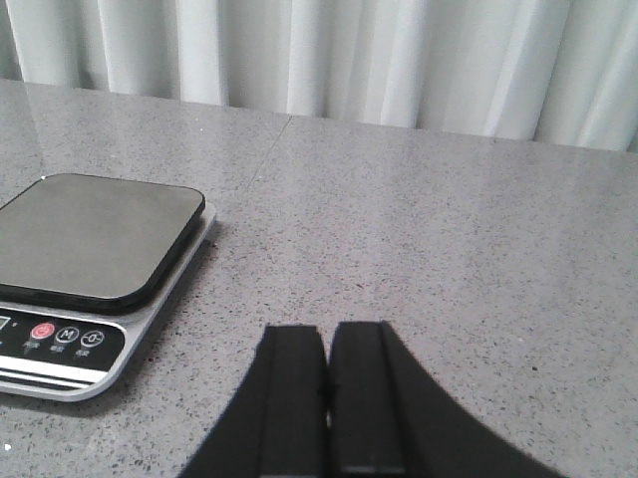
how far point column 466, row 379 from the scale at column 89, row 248 25.2 centimeters
